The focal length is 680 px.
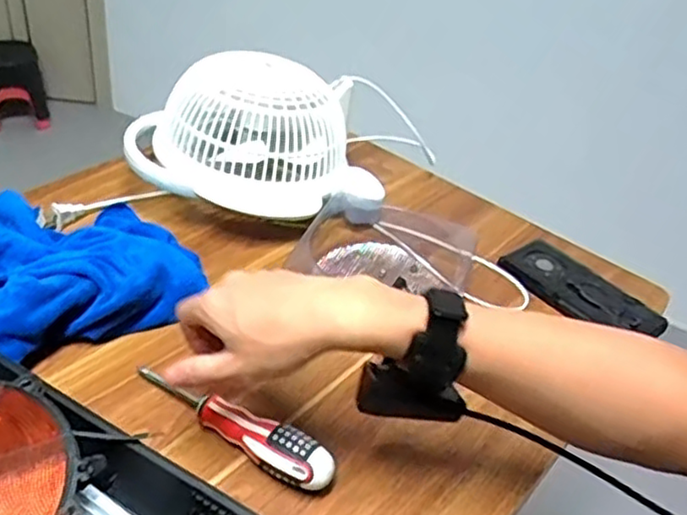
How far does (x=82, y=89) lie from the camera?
258.9 centimetres

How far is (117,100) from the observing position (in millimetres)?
2504

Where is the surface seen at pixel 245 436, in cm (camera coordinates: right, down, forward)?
(-7.3, 13.3, 49.8)

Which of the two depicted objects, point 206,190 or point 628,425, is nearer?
point 628,425

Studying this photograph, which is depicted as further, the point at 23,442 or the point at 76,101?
the point at 76,101

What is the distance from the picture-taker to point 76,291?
562mm

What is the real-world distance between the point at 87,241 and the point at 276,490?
300mm

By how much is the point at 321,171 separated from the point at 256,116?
10.0 centimetres

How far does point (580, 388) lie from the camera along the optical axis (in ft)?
1.339

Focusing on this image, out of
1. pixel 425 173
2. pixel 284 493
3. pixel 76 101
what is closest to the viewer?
pixel 284 493

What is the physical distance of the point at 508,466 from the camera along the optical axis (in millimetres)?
534

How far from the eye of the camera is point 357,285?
0.440 metres

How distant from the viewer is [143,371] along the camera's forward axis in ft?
1.832

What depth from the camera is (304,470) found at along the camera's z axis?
18.72 inches

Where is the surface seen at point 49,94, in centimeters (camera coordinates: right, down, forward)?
(-114.6, -63.7, 260.0)

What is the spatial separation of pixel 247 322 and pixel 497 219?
47.8 cm

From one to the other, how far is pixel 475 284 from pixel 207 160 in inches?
12.25

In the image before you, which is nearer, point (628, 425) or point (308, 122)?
point (628, 425)

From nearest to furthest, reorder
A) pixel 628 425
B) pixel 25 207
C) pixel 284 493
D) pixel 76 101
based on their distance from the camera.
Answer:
pixel 628 425 < pixel 284 493 < pixel 25 207 < pixel 76 101

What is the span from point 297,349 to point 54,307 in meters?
0.246

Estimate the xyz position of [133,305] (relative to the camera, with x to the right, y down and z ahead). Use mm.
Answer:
(-180, 41, 574)

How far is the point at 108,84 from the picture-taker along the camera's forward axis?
2.540 meters

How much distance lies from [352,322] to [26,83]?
7.994ft
